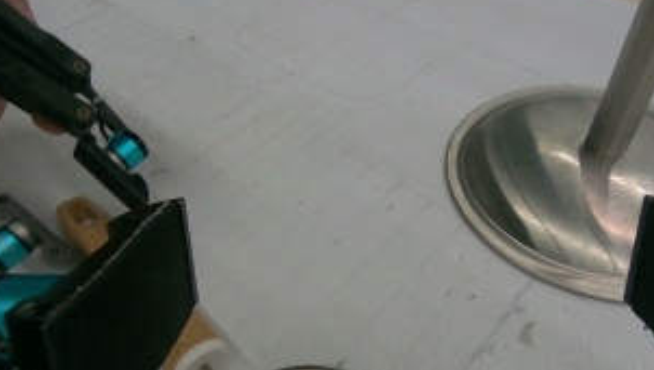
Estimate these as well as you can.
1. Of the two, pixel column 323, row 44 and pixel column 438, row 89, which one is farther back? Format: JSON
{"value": "pixel column 323, row 44"}
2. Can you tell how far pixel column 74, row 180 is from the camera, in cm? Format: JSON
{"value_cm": 26.4}
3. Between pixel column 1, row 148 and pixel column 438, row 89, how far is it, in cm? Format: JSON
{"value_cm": 26.5}
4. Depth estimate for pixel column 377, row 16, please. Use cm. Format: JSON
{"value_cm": 36.4}
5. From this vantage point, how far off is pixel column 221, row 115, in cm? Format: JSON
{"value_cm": 29.3}
